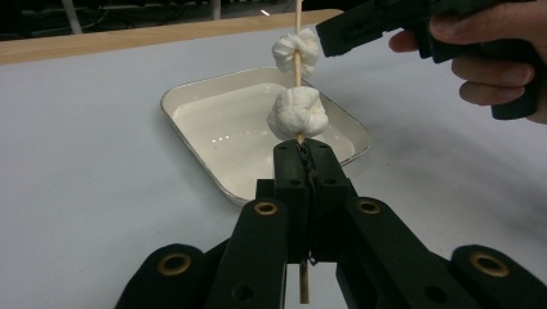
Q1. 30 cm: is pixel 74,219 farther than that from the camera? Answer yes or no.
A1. no

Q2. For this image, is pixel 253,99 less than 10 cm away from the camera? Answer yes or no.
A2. no

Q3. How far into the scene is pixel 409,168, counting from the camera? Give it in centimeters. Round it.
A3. 26

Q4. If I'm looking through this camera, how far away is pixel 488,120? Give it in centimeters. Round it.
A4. 35

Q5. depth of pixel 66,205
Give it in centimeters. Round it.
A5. 18

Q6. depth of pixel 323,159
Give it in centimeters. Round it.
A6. 9

